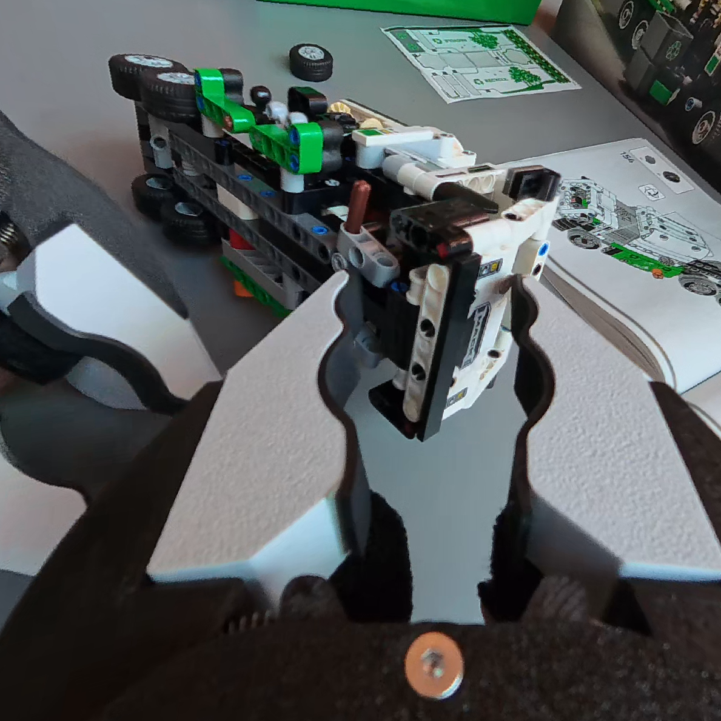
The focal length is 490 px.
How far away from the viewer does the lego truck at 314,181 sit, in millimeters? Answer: ~167 mm
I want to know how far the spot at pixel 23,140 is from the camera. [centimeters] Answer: ~15.0 cm
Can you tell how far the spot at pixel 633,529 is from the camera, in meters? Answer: ~0.063 m
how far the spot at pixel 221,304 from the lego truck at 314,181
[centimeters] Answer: ~9.5 cm
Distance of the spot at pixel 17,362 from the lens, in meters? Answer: ~0.174 m
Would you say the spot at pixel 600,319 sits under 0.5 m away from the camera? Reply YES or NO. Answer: YES
